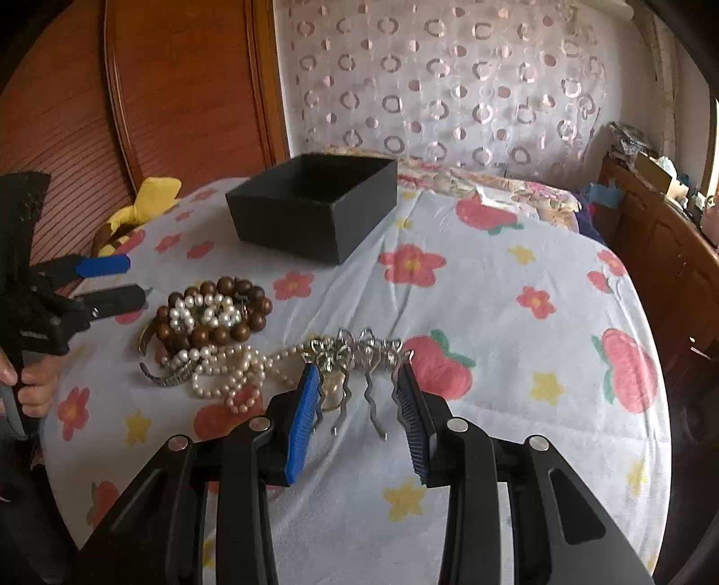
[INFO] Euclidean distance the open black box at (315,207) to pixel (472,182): 42 inches
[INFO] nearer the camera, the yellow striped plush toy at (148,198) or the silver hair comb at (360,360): the silver hair comb
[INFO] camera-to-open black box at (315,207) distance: 7 inches
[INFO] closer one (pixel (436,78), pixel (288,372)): pixel (288,372)
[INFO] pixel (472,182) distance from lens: 40 inches
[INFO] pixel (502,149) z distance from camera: 60 inches
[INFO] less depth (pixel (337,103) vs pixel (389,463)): pixel (389,463)
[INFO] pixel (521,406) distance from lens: 5 inches
